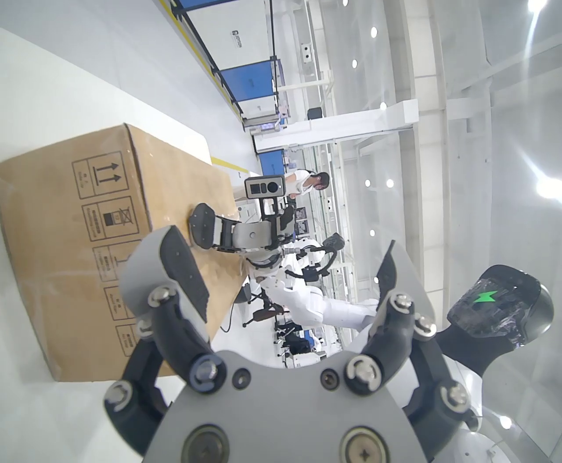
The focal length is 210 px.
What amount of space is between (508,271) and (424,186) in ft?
17.113

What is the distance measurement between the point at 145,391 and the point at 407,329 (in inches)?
3.57

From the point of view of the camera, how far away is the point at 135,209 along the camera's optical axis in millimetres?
177

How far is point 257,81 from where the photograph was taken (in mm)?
3951

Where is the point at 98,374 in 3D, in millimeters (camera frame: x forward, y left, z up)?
(199, 194, -147)

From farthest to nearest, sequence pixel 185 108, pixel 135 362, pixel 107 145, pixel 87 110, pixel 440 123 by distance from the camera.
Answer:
pixel 440 123
pixel 185 108
pixel 87 110
pixel 107 145
pixel 135 362

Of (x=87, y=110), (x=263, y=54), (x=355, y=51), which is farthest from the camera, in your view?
(x=355, y=51)

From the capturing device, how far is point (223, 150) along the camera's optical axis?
3.449 m

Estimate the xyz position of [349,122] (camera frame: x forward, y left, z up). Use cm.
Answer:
(546.0, -163.5, 288.0)

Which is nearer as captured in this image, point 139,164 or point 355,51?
point 139,164

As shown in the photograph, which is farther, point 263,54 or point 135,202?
point 263,54

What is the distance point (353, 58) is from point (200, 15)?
460.3 cm

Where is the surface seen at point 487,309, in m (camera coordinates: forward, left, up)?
(0.474, -0.483, -0.191)

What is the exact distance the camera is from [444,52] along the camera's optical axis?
3.913 metres

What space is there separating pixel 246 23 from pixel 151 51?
5.070ft

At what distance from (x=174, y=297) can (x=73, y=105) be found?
39.3 centimetres

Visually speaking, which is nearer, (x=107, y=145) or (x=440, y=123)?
(x=107, y=145)

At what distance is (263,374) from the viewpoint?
0.059 metres

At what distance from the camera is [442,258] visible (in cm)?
526.9

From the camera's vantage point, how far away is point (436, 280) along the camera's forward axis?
5.418m

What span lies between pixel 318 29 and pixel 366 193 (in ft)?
15.201

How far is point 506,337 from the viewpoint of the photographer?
1.456ft

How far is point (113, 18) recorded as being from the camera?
121.5 cm
